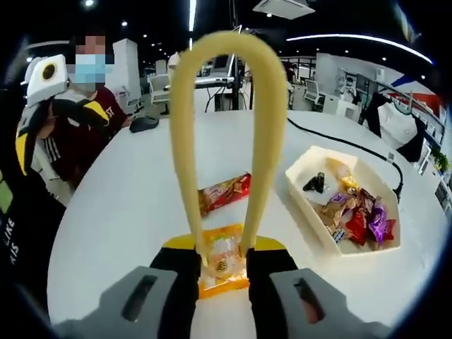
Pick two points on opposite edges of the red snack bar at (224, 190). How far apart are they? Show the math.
Physical span ≈ 2.6 cm
Edge pixels: (221, 183), (229, 203)
Span in the image = √((229 - 221)² + (203 - 183)²) = 22 px
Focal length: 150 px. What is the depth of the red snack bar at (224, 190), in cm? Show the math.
Distance = focal length × physical span / span in the image = 150 × 2.6 / 22 = 17.7 cm
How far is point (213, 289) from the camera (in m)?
0.08
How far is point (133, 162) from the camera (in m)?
0.24
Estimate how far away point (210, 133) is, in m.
0.34
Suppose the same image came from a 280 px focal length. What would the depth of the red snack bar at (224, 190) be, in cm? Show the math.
Distance = focal length × physical span / span in the image = 280 × 2.6 / 22 = 33.1 cm
